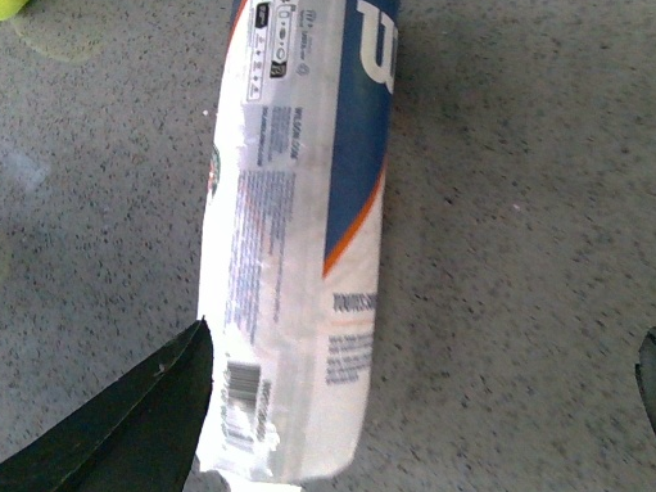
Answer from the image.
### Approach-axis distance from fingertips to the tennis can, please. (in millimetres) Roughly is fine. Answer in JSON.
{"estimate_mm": 85}

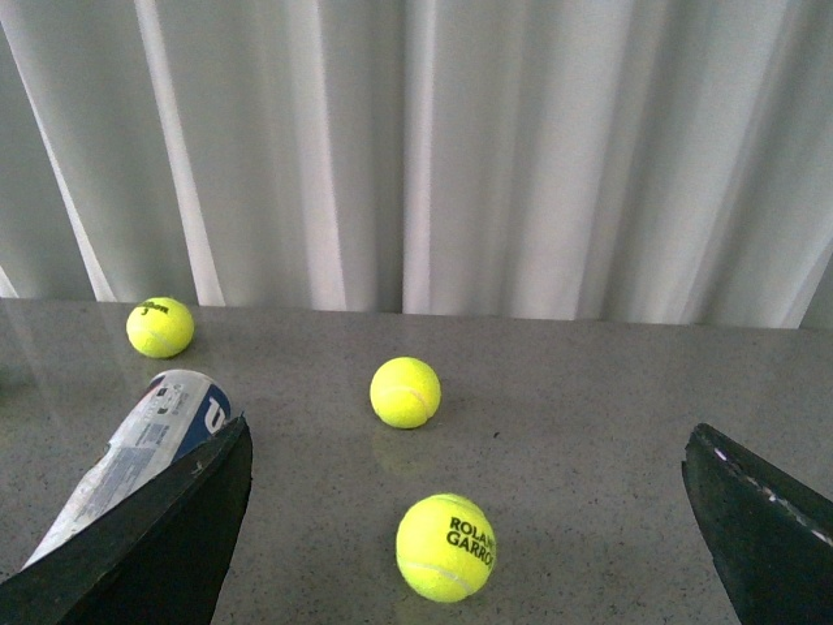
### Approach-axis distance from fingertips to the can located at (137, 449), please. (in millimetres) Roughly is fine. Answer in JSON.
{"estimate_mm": 202}

